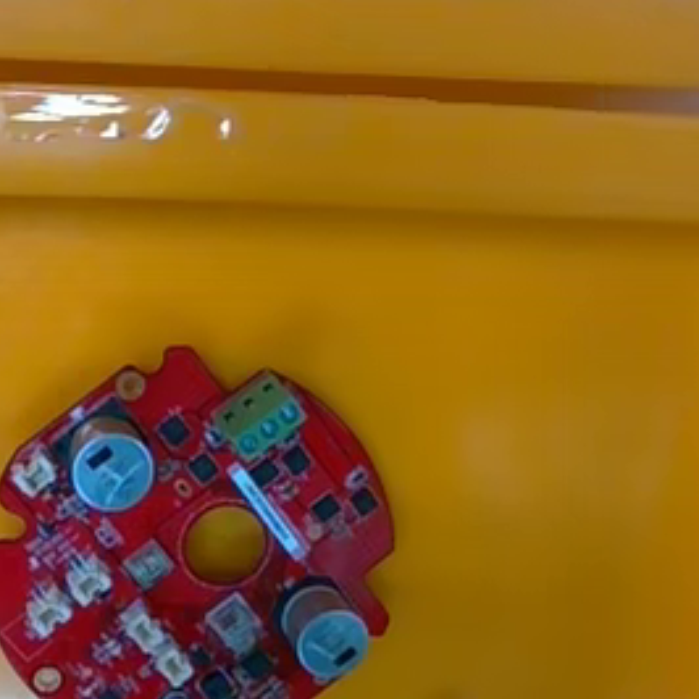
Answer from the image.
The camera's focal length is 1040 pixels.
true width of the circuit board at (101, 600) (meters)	0.091
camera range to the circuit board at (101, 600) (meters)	0.227
